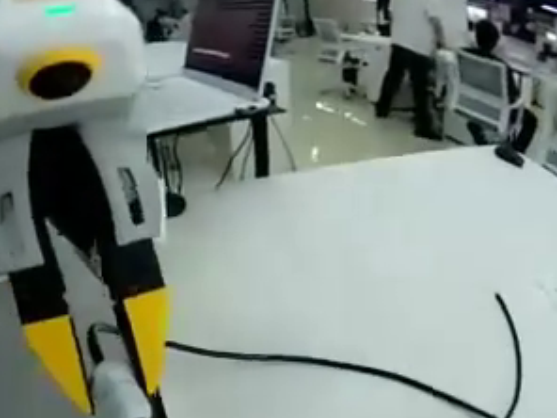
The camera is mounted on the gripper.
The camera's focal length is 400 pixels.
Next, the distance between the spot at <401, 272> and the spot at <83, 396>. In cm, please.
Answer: 46.7 centimetres
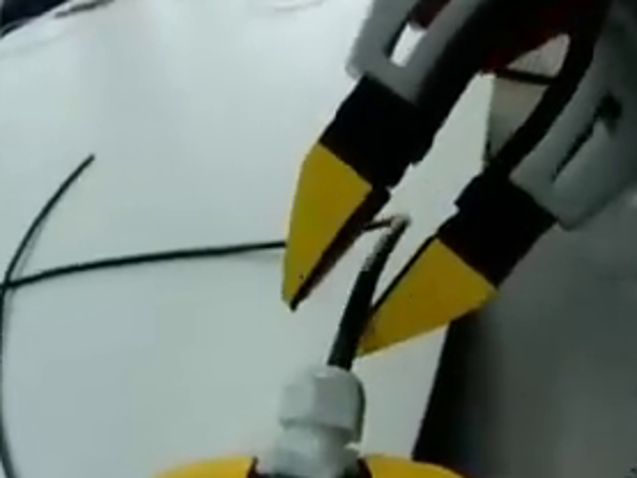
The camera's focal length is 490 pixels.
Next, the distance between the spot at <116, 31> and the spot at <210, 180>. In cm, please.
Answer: 61.4 centimetres
